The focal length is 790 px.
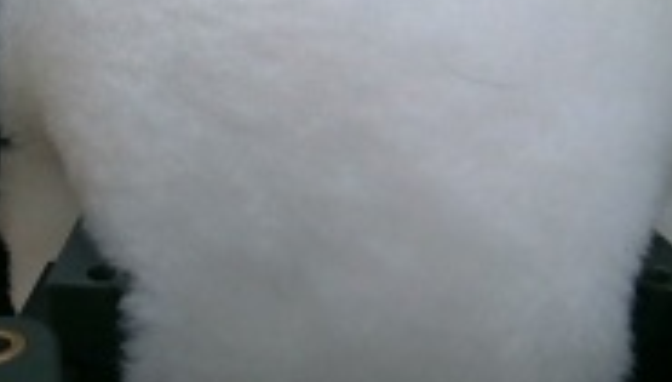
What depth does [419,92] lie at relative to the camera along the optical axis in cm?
7.3

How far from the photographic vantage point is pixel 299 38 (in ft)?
0.237

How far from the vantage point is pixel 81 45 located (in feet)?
0.250

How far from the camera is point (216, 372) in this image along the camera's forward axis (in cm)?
7.6

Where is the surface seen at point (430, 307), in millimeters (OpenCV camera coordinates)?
(8, 11, 72)

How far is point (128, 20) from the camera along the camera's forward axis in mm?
75

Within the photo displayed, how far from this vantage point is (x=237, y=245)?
0.074 m

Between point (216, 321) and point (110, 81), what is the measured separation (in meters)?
0.025

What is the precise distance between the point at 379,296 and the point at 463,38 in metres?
0.025

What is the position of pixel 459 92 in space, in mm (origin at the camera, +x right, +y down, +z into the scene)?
(11, -9, 73)

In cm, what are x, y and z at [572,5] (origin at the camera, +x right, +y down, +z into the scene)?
(2.2, -1.8, 7.8)

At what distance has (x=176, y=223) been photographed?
7.5 centimetres

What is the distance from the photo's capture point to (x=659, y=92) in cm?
8.2

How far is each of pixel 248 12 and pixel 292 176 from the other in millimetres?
16

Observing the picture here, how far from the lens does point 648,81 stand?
0.081 meters

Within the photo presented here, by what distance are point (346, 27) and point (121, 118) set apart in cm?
2.3
